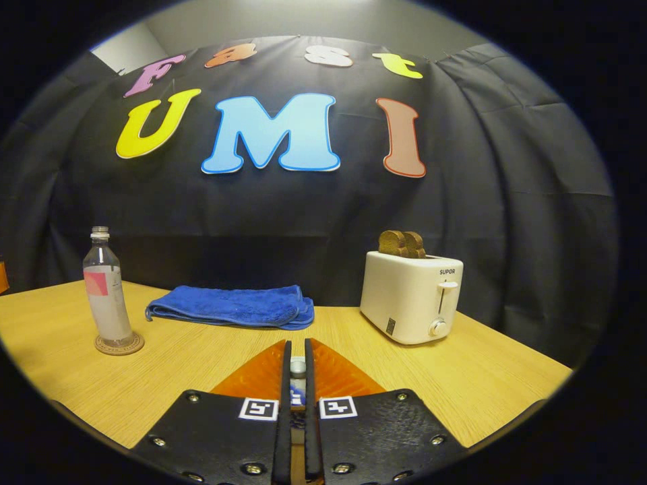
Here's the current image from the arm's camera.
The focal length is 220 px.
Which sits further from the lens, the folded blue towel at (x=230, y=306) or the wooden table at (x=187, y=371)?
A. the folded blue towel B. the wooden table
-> A. the folded blue towel
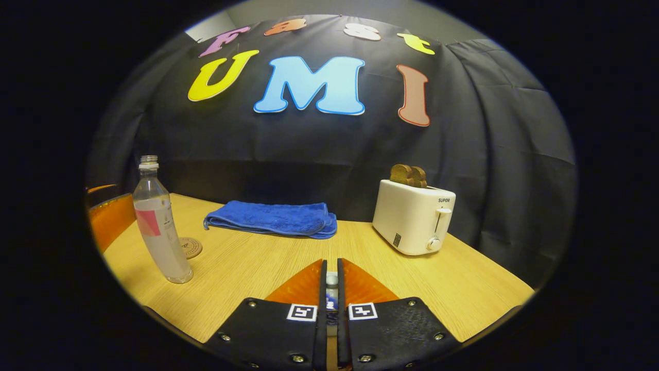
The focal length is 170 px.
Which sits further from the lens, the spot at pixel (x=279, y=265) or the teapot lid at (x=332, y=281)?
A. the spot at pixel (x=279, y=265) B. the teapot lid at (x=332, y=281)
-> A. the spot at pixel (x=279, y=265)
